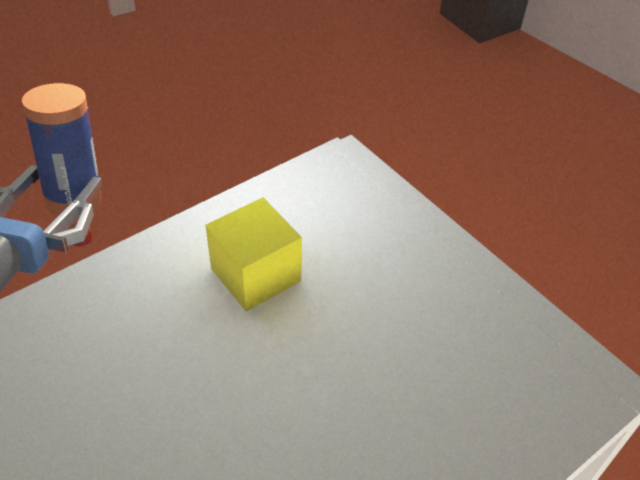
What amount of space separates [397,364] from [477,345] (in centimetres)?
4.4

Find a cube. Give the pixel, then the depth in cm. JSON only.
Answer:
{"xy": [254, 253], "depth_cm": 35.9}

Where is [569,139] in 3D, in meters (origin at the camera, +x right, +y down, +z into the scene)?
(0.877, -0.353, 2.516)

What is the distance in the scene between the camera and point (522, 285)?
396 mm

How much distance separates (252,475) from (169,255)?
13.9 cm

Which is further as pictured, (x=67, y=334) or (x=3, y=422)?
(x=67, y=334)

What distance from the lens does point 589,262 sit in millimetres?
2137

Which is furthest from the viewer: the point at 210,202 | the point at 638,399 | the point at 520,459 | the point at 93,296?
the point at 210,202

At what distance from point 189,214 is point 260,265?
0.281ft

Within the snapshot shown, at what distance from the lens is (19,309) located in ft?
1.23

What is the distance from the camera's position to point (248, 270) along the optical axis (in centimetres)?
35.7

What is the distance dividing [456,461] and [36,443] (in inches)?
7.56

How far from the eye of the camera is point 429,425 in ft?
1.11

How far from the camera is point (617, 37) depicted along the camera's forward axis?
2666 millimetres

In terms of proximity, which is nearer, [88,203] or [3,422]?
[3,422]

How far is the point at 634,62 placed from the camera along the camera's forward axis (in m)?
2.66

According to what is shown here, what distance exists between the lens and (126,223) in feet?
7.17

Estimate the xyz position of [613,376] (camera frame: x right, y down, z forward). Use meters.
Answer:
(0.147, 0.069, 0.359)
